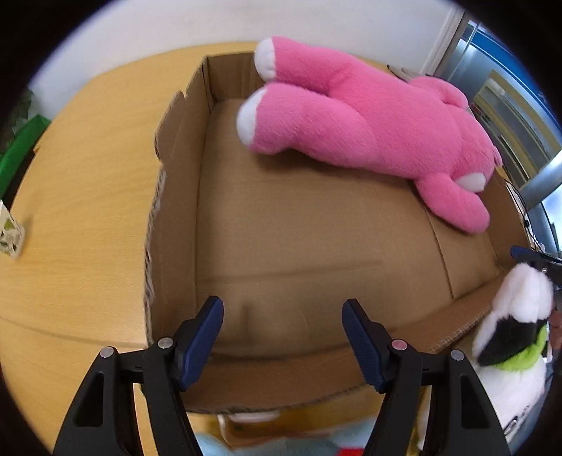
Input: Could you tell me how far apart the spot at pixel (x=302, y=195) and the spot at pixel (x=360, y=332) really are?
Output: About 14.3 centimetres.
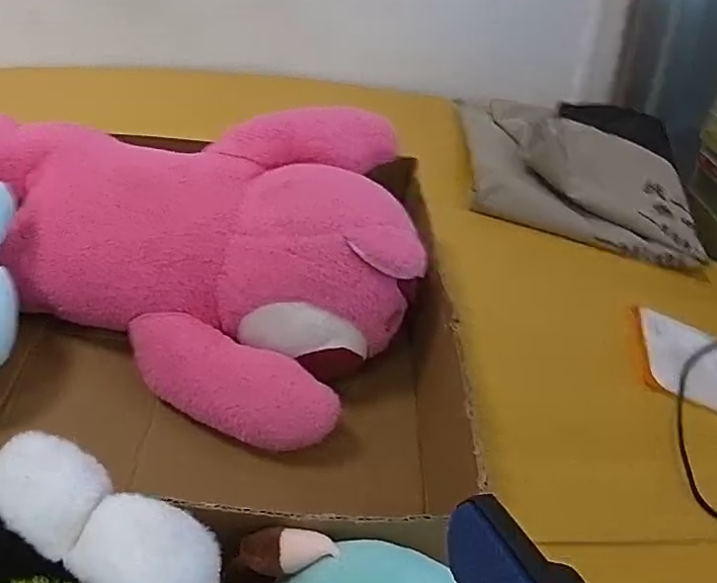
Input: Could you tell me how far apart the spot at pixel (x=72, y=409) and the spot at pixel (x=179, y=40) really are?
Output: About 73.8 centimetres.
